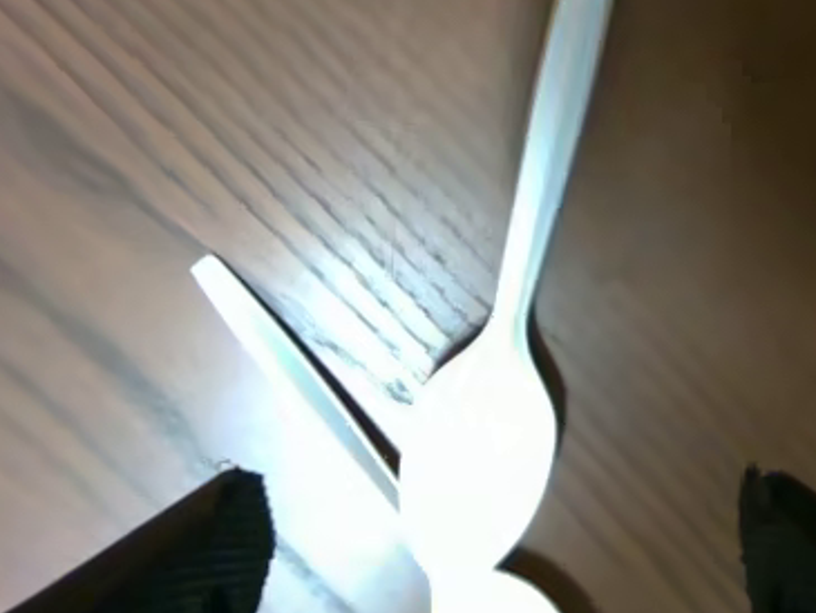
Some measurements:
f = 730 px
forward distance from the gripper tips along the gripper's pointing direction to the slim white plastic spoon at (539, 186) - 9cm
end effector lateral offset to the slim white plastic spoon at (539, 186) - Right: 1cm
